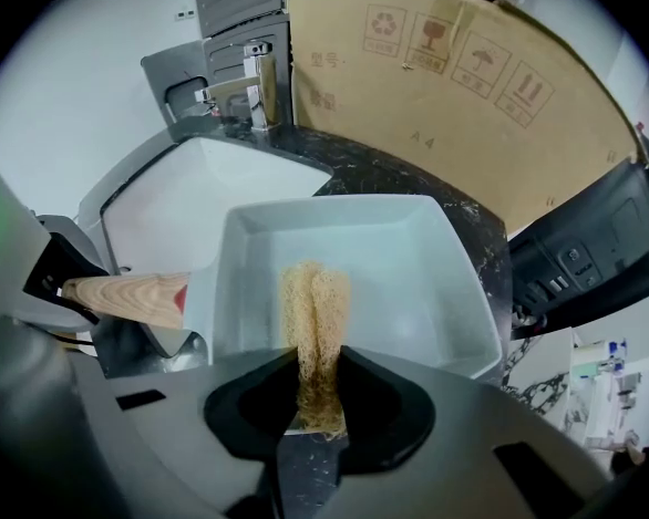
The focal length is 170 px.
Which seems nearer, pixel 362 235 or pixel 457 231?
pixel 362 235

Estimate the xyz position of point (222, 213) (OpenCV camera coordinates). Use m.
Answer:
(-0.247, -0.114, 0.360)

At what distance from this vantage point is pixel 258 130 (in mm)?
290

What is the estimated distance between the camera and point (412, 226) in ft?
0.55

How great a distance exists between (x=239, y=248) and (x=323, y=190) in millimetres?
124

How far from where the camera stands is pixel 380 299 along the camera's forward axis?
13.7 centimetres

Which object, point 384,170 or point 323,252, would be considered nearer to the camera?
point 323,252

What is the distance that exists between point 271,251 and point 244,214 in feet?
0.14

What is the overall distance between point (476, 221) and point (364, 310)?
9.26 inches

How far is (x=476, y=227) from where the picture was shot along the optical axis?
196mm

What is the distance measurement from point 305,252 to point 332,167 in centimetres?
15.4

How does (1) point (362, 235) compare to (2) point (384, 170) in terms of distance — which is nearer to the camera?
(1) point (362, 235)

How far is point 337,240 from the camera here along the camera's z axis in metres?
0.16

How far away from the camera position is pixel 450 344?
0.374ft

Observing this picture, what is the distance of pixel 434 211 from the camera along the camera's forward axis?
146 millimetres

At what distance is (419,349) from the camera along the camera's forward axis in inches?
4.61

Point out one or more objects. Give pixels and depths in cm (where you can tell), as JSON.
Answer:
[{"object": "pan", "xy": [399, 261], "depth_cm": 15.4}, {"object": "yellow mesh scrubber", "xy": [316, 305]}]

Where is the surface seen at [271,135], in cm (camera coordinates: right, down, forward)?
(-10.3, -24.6, 28.1)
